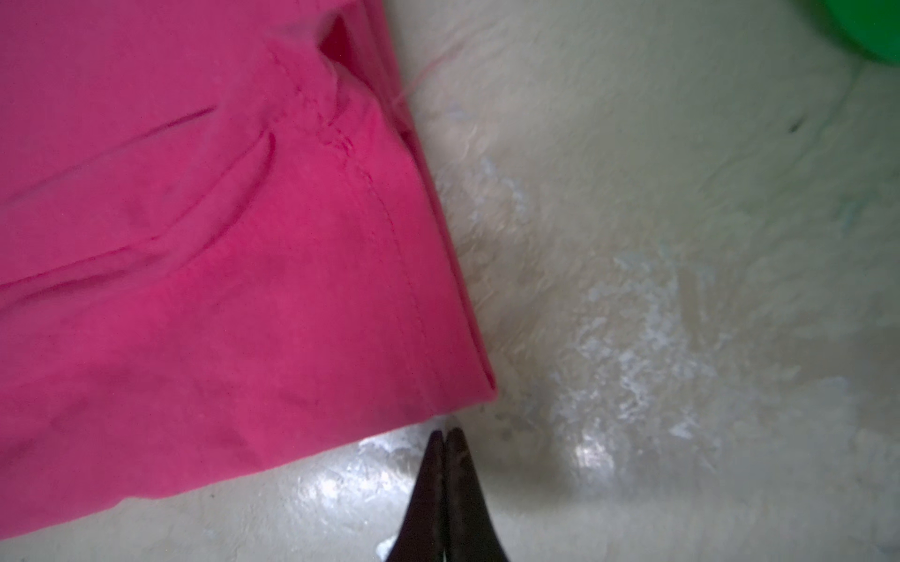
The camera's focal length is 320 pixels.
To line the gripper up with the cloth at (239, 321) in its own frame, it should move 0.064 m left and 0.031 m up.
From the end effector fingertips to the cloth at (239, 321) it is 0.075 m.
